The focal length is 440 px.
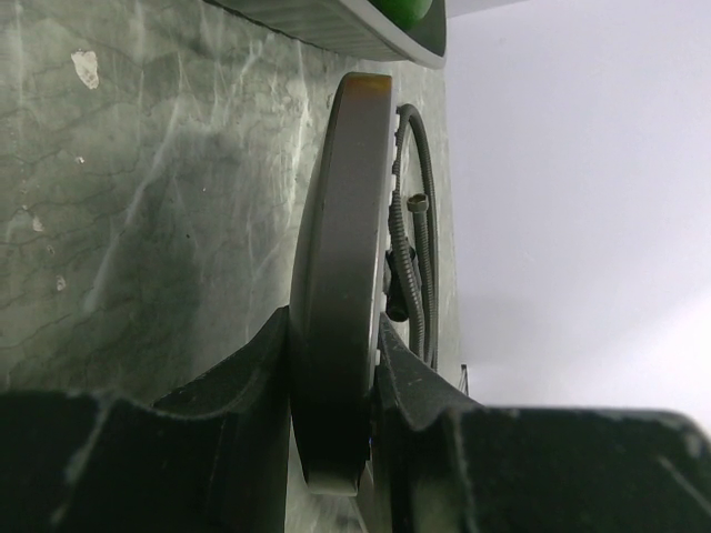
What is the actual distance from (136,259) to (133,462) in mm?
109

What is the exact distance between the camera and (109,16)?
0.427ft

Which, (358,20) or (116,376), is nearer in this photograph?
(116,376)

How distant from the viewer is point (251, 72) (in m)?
0.202

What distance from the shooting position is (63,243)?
0.376ft

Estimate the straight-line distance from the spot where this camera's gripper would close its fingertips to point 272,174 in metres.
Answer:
0.100

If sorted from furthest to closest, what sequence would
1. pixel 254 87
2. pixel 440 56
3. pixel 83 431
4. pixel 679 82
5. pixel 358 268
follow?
pixel 679 82 > pixel 440 56 > pixel 254 87 > pixel 358 268 > pixel 83 431

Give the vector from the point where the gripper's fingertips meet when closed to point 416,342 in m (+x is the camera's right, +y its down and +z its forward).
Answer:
(0.074, 0.062, 0.326)

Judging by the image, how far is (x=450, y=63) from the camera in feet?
2.780

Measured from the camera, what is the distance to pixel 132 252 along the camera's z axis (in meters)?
0.136

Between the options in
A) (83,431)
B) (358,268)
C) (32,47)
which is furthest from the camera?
(32,47)

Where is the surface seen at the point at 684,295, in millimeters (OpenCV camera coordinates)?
(604, 48, 784)

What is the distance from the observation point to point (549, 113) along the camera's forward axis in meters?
0.805

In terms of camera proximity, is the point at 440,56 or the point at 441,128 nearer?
the point at 440,56

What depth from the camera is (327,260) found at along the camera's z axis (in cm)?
8.4

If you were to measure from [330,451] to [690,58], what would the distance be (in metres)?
0.931

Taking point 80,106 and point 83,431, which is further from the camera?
point 80,106

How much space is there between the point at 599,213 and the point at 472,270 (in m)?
0.256

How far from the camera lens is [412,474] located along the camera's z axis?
0.053 metres

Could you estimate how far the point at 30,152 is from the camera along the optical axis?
107 millimetres

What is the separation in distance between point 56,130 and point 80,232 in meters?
0.027

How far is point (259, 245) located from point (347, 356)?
0.130m

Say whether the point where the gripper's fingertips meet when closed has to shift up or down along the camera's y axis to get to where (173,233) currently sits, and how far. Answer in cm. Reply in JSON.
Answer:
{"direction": "up", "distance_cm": 3.0}

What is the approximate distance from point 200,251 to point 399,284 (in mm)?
258

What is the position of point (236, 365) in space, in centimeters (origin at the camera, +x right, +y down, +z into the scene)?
(-2.5, 2.1, 9.4)

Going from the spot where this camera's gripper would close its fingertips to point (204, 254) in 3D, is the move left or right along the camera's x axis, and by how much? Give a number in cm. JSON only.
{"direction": "left", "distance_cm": 5.2}

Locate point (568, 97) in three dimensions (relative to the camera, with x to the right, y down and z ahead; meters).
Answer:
(0.393, -0.316, 0.790)
